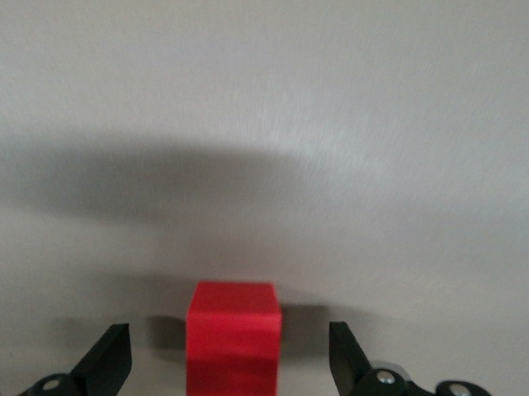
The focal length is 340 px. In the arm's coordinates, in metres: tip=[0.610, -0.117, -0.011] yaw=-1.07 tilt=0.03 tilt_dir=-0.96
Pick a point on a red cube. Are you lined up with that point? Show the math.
Red cube: pixel (233, 323)
Where the gripper would land: (229, 329)
Gap right in the picture: about 0.003 m
Gap up in the picture: about 0.021 m
Picture right, in the arm's axes = (cos(yaw), sin(yaw)) = (cos(-1.07), sin(-1.07)) = (0.480, -0.877)
Picture up, in the arm's axes = (-sin(yaw), cos(yaw)) = (0.877, 0.480)
Move = gap right * picture right + gap up * picture up = 0.003 * (0.480, -0.877) + 0.021 * (0.877, 0.480) = (0.020, 0.007) m
Goal = tip + move = (0.610, -0.117) + (0.020, 0.007) = (0.630, -0.110) m
Length of the move = sqrt(0.020^2 + 0.007^2) = 0.021 m
Lined up (within 0.02 m)? 0.021 >= 0.02, so no
